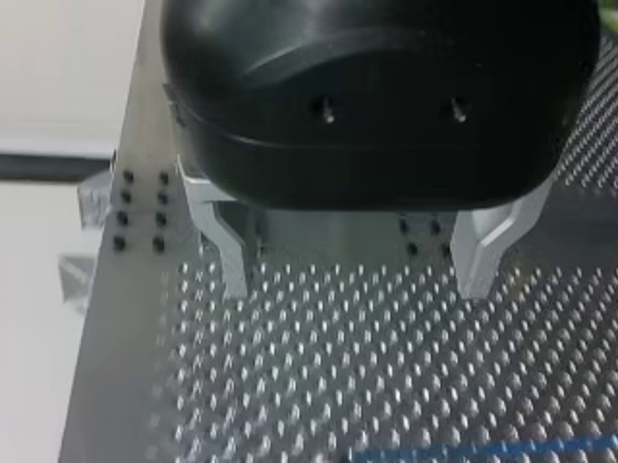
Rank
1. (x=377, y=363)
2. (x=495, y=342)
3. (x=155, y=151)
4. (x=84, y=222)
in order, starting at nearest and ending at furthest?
(x=377, y=363) < (x=495, y=342) < (x=84, y=222) < (x=155, y=151)

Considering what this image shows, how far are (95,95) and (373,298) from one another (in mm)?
421

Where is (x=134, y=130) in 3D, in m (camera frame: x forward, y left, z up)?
(0.589, 0.173, 0.101)

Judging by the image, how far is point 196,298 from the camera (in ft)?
1.419

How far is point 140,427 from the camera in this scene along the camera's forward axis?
34.3cm

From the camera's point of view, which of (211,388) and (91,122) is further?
(91,122)

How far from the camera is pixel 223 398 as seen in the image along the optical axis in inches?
14.38

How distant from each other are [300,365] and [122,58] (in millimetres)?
522

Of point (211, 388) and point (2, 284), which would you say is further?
point (2, 284)

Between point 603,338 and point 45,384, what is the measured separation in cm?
40.7

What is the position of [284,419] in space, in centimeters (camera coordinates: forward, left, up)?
(36.0, 1.5, -11.7)

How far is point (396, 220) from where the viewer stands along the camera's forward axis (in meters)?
0.535

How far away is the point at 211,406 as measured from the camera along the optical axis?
0.361 metres

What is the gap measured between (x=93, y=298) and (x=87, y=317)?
18 millimetres

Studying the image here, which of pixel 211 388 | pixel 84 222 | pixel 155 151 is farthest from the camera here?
pixel 155 151

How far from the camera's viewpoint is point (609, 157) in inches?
27.31

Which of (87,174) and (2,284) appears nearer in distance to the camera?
(2,284)

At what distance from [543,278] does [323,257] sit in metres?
0.191

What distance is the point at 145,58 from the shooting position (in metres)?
0.713

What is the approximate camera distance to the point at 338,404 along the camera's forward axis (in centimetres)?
37.4

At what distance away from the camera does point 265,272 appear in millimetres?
459

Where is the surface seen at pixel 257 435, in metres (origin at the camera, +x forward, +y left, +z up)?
(0.348, 0.031, -0.122)

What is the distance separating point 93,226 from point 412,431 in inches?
13.01
